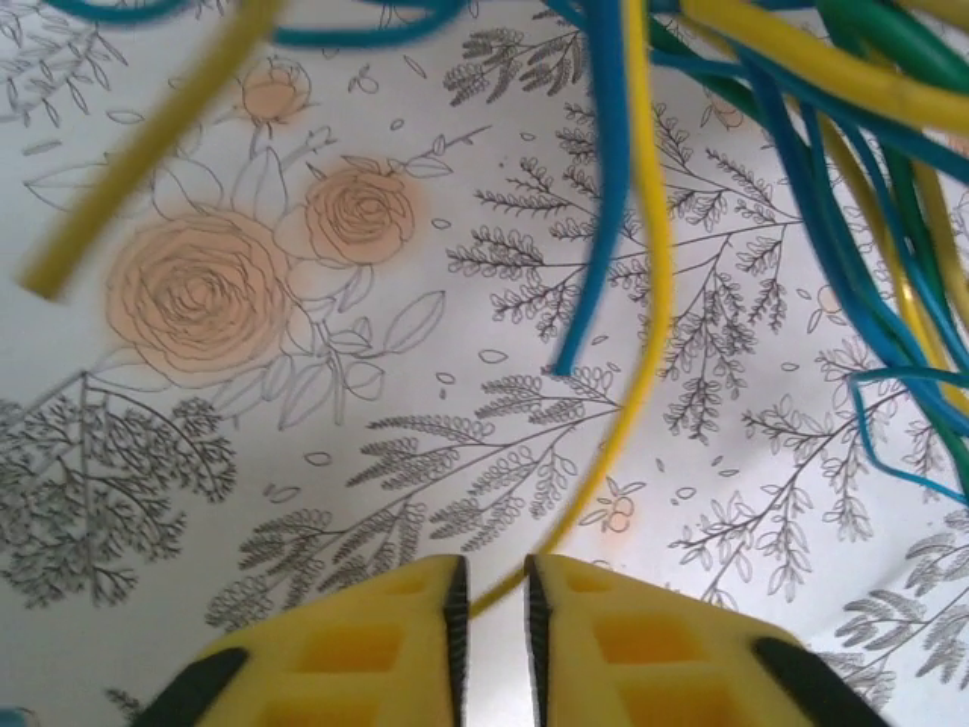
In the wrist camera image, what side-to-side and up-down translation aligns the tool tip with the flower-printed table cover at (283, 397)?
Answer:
left 4.8 cm, then up 0.7 cm
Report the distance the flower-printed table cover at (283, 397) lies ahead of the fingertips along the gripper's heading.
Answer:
4.7 cm
